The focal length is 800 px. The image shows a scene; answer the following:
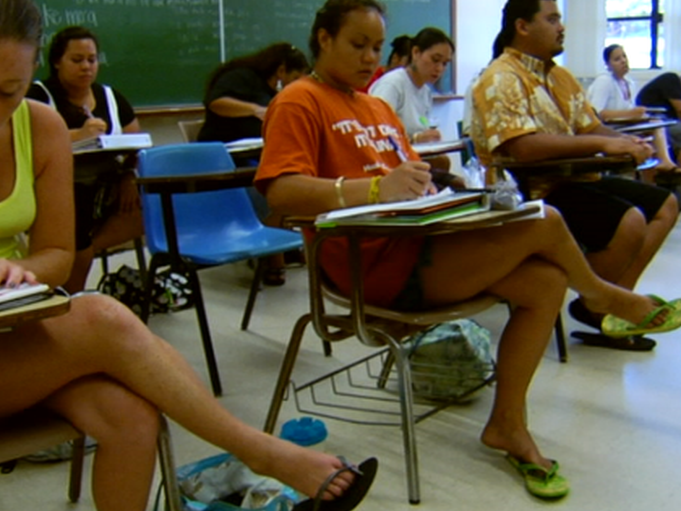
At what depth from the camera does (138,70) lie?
4747 mm

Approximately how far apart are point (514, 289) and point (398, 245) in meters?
0.31

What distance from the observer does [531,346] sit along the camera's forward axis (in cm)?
197

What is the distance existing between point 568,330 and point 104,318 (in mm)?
2302

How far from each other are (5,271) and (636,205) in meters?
2.16

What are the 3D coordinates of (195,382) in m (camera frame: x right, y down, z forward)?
(-0.24, 0.21, 1.37)

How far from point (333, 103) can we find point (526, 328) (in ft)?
2.42

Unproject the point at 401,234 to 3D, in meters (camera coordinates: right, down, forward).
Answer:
(0.12, -0.04, 1.60)

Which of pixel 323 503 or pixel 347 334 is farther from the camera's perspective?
pixel 347 334

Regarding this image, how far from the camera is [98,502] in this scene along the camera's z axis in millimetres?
1332

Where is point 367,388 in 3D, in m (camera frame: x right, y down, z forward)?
(0.09, 0.43, 2.60)

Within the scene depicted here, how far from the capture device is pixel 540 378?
263 cm

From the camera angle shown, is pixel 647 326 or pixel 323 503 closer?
pixel 323 503

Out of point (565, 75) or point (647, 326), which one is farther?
point (565, 75)

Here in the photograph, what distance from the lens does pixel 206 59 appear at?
507cm

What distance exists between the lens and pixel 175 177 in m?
2.34

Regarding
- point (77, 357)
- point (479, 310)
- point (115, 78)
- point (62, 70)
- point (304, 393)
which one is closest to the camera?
point (77, 357)

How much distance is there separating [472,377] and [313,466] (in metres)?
1.14

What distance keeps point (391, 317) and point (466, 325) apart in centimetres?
77

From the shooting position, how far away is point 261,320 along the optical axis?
3.43 m

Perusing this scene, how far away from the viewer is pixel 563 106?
2849mm

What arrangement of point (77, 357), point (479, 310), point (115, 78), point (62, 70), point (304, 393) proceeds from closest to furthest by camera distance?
point (77, 357)
point (479, 310)
point (304, 393)
point (62, 70)
point (115, 78)

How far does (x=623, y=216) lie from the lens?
8.66ft
